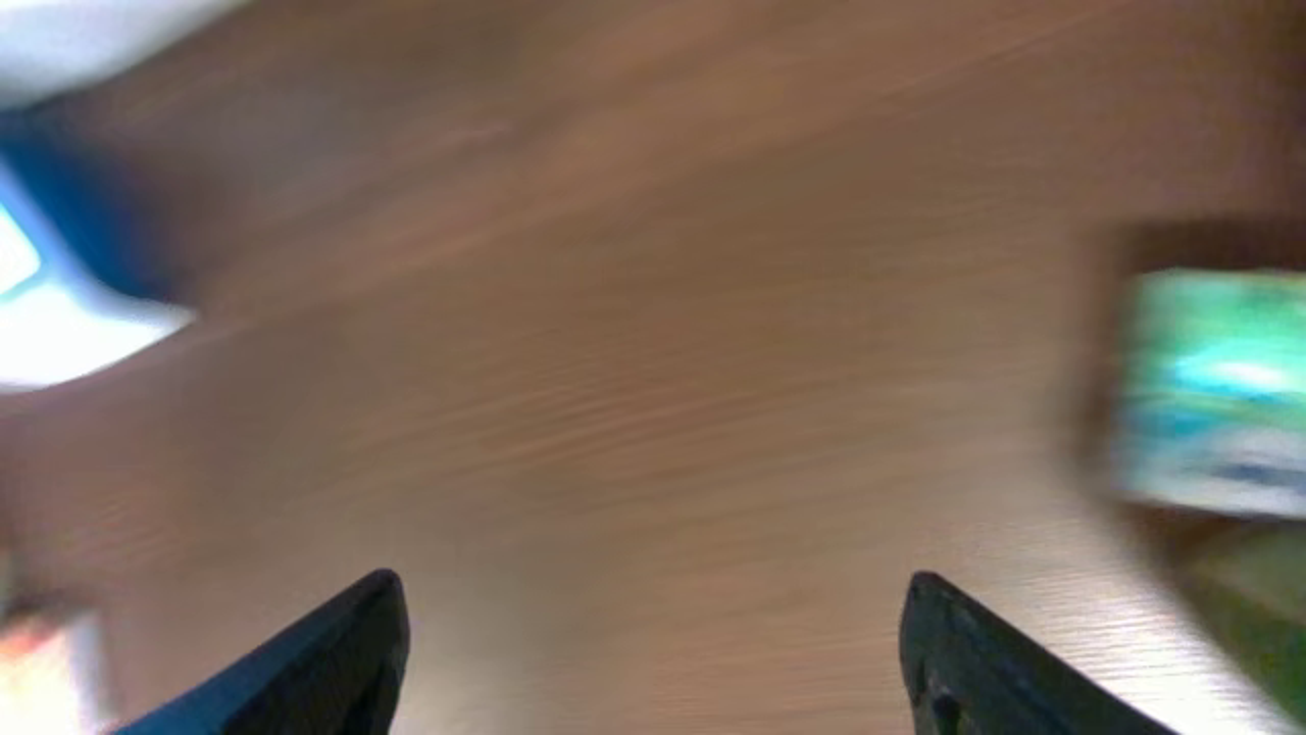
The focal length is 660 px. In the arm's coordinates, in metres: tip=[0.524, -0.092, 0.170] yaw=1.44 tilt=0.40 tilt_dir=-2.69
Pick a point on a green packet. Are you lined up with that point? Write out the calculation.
Green packet: at (1213, 411)
Spot straight below the gripper: (748, 410)
Offset right in the image ≈ 0.147 m
Offset up in the image ≈ 0.011 m
Image right, in the arm's axes = (cos(yaw), sin(yaw)) = (cos(1.44), sin(1.44)) = (0.130, 0.991)
Image up, in the arm's axes = (-sin(yaw), cos(yaw)) = (-0.991, 0.130)
Move = offset right * image right + offset up * image up = 0.147 * (0.130, 0.991) + 0.011 * (-0.991, 0.130) = (0.008, 0.147) m
Goal = tip + move = (0.524, -0.092) + (0.008, 0.147) = (0.532, 0.055) m
Length of the move = sqrt(0.008^2 + 0.147^2) = 0.147 m
Lined up (within 0.02 m)? 0.147 >= 0.02, so no
